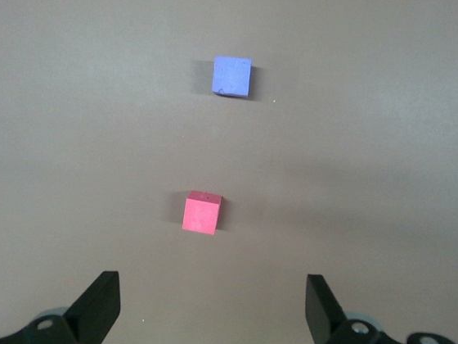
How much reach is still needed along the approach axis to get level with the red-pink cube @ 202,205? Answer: 0.401 m
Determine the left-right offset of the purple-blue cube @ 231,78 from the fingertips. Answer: right: 0.007 m
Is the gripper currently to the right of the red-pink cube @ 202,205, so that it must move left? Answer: yes
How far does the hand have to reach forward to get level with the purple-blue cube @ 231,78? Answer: 0.381 m
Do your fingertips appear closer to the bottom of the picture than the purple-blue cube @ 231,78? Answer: yes
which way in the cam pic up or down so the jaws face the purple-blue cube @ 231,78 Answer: up
